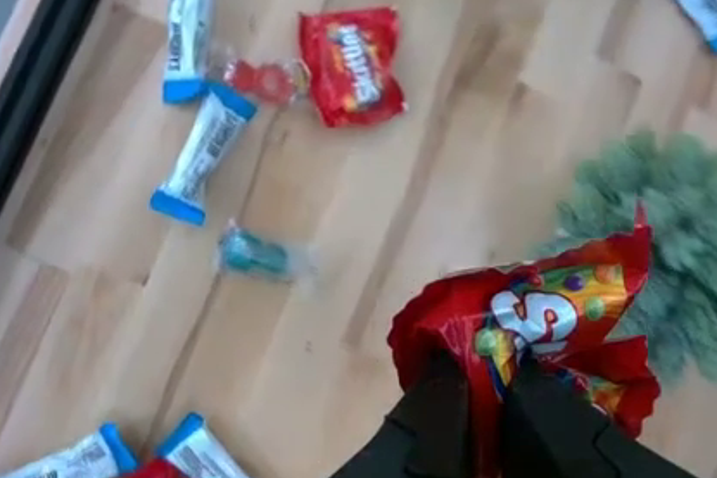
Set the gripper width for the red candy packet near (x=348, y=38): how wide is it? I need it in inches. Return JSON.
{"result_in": 2.1}

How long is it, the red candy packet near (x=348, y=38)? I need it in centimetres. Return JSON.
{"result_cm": 8.0}

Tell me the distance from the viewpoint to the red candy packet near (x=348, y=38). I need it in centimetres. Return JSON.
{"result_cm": 36.9}

